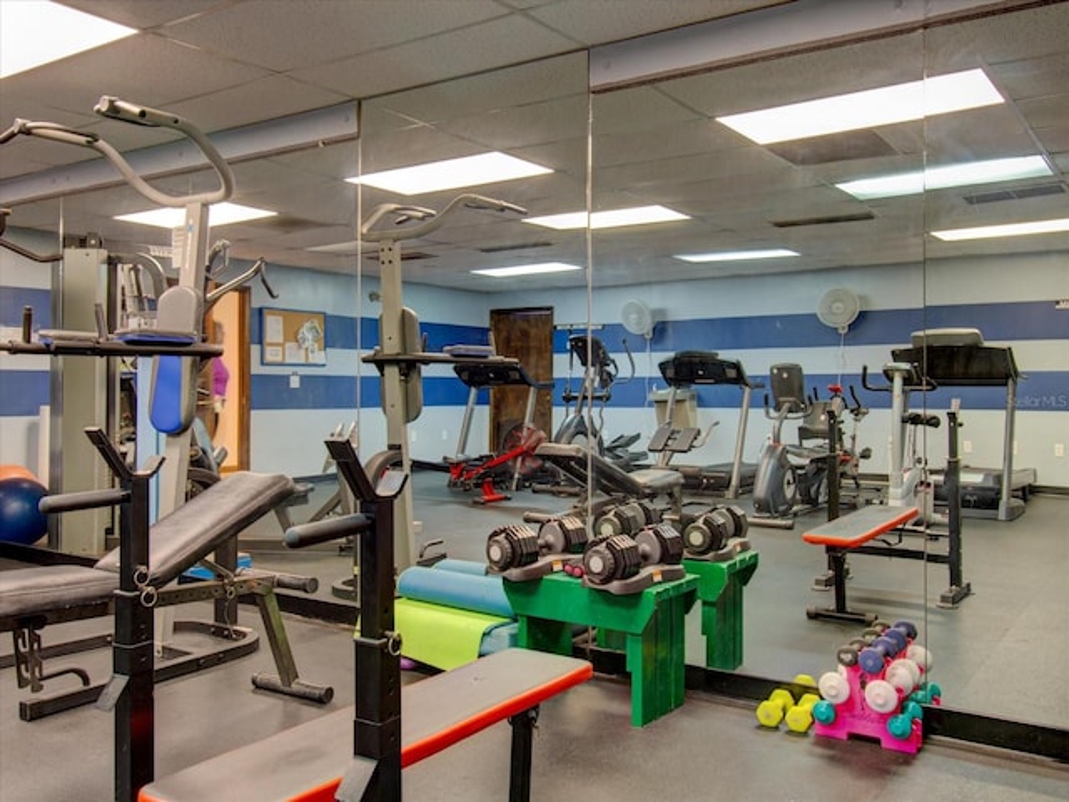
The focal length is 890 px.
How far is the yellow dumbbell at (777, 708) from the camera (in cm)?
310.4
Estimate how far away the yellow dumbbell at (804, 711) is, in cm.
303.1
